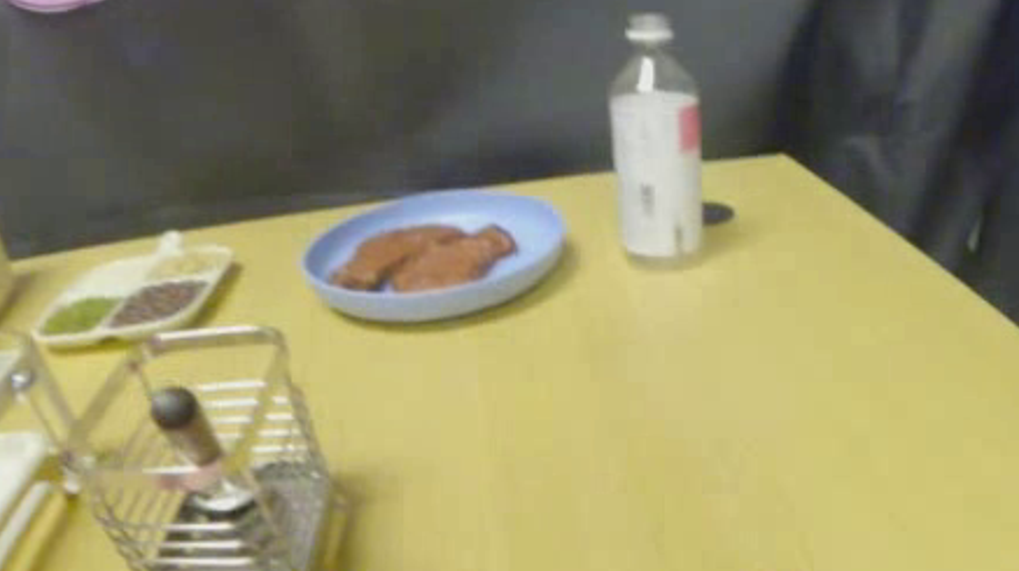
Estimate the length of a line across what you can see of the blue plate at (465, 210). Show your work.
Physical span ≈ 20.9 cm
Edges: (306, 271), (564, 242)
Apparent span = √((564 − 306)² + (271 − 242)²) = 260 px
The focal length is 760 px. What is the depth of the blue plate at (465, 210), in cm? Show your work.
Depth = focal length × physical span ÷ apparent span = 760 × 20.9 ÷ 260 = 61.1 cm
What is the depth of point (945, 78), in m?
0.77
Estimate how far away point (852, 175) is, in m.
0.86
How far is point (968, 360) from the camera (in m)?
0.42
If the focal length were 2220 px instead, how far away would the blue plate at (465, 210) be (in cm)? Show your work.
Depth = focal length × physical span ÷ apparent span = 2220 × 20.9 ÷ 260 = 178.5 cm
